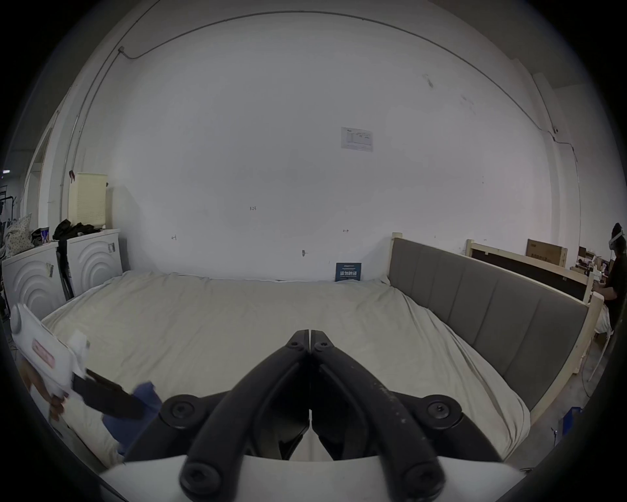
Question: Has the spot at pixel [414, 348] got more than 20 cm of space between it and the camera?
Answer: yes

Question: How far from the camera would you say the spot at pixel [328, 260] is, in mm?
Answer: 1222 mm, roughly.

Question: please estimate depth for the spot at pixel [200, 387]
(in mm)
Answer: 328 mm, roughly.

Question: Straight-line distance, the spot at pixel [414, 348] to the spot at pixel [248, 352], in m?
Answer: ~0.530 m

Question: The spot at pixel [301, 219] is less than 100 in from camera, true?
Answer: yes

